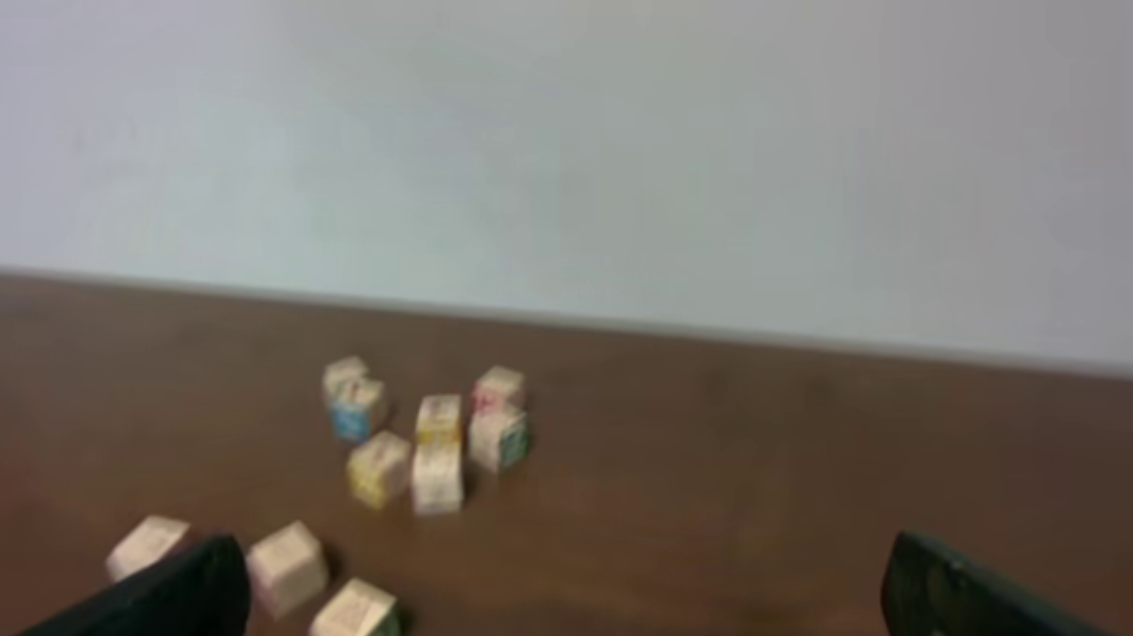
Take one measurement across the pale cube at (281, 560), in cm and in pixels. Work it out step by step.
Real size ≈ 4.2 cm
Endpoints: (268, 537), (306, 600)
Size in the image = √((306 - 268)² + (600 - 537)²) = 74 px
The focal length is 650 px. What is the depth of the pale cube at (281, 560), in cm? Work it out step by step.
Distance = focal length × real size / size in the image = 650 × 4.2 / 74 = 36.9 cm
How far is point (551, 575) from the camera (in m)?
0.384
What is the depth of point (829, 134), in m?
0.529
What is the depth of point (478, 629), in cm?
35.3
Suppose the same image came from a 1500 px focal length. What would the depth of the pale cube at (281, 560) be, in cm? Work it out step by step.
Distance = focal length × real size / size in the image = 1500 × 4.2 / 74 = 85.1 cm
